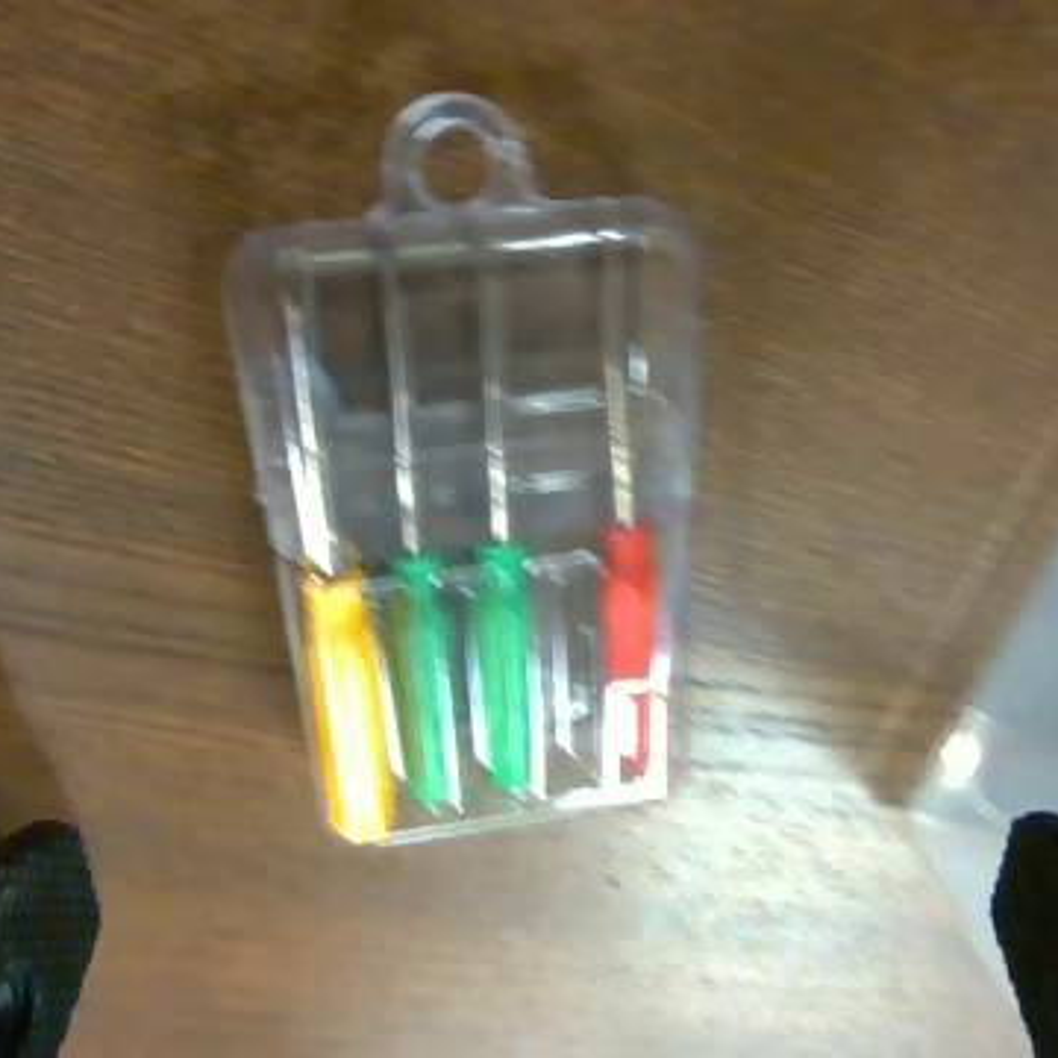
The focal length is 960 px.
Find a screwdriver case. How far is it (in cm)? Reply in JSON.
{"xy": [462, 333], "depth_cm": 16.6}
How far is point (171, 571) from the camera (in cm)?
17.2
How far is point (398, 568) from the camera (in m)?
0.18
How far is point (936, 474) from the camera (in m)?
0.20
